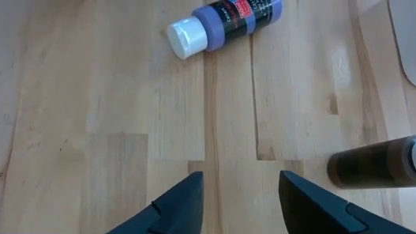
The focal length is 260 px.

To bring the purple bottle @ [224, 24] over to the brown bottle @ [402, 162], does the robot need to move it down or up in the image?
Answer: Down
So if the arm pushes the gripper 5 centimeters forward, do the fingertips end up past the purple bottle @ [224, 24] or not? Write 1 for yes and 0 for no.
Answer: 0
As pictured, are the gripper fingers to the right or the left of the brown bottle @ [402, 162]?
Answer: Left
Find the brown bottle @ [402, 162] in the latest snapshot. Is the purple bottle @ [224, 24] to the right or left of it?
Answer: Left
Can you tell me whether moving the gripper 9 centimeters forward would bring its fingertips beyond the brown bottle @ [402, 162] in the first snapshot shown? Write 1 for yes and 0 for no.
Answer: 1
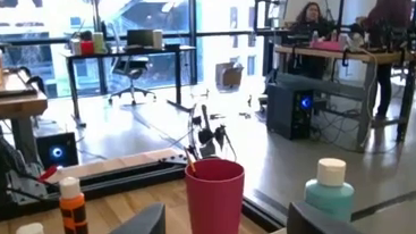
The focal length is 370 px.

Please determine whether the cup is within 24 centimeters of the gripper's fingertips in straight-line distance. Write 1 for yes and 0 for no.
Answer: 0
